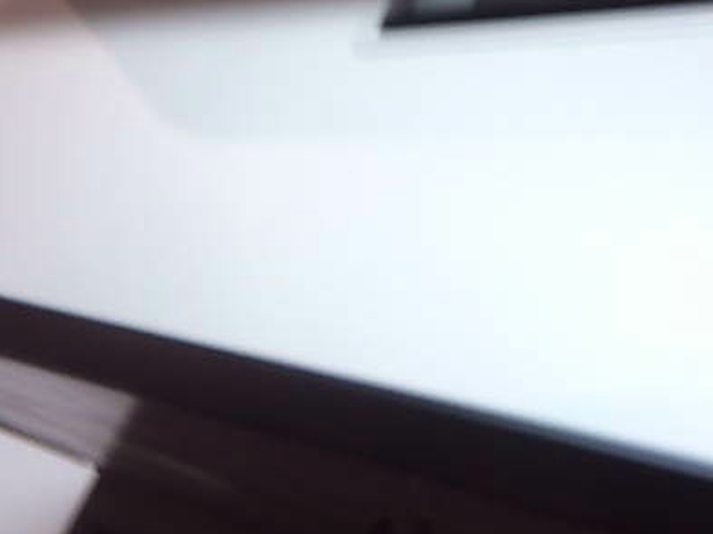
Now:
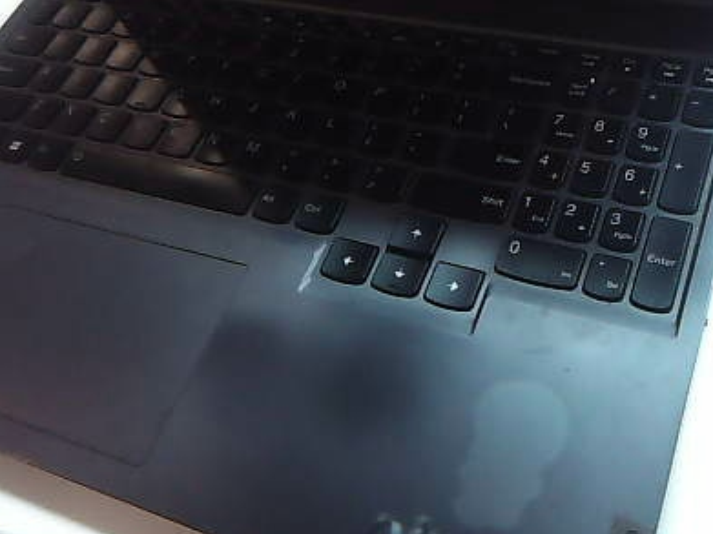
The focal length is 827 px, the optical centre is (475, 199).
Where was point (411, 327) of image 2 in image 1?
out of view
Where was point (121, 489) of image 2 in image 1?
out of view
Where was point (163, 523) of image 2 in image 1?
out of view
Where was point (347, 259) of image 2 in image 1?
out of view
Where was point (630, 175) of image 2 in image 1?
out of view
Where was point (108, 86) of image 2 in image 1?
out of view
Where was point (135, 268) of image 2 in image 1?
out of view
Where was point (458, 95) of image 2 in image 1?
out of view
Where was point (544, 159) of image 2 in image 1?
out of view
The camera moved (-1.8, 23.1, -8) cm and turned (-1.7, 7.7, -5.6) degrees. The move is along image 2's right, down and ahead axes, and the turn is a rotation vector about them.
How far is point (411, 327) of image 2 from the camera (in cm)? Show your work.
Same point in image 1: out of view, so can't triangulate
Depth ≈ 27.8 cm
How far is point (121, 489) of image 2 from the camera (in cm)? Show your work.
Same point in image 1: out of view, so can't triangulate
Depth ≈ 26.7 cm
